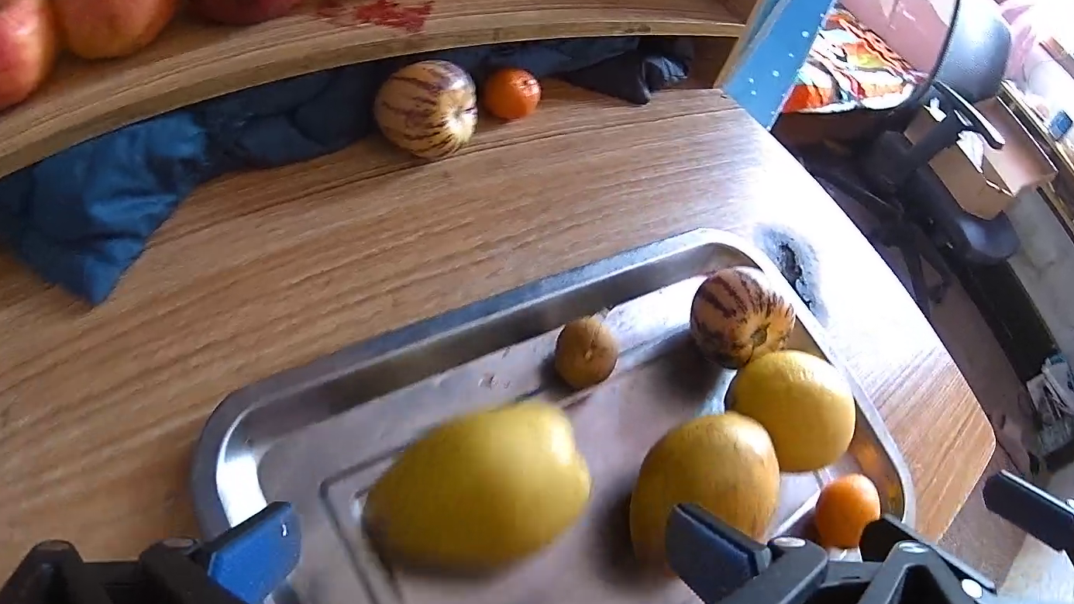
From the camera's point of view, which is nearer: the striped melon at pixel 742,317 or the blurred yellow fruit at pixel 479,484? The blurred yellow fruit is nearer the lens.
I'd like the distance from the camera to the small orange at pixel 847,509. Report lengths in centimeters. About 21.1 centimeters from the camera.
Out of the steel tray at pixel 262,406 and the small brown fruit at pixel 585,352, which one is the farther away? Looks like the small brown fruit.
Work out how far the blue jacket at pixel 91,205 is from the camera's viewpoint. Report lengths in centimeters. It's 20.8 centimeters away.
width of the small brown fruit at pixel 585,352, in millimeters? 28 millimeters or so.
